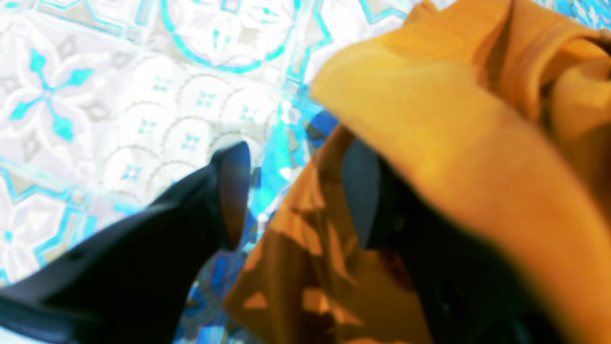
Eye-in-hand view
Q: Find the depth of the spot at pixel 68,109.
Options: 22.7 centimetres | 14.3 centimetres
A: 14.3 centimetres
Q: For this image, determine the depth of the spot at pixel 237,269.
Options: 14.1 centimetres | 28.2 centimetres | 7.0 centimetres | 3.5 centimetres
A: 14.1 centimetres
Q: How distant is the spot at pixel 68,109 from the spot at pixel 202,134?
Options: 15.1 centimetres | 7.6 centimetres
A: 7.6 centimetres
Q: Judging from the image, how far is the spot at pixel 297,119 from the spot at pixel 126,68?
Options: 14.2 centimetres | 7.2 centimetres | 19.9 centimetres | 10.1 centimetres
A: 10.1 centimetres
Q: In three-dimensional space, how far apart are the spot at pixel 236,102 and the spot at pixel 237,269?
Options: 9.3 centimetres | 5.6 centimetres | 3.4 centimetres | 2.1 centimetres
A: 9.3 centimetres
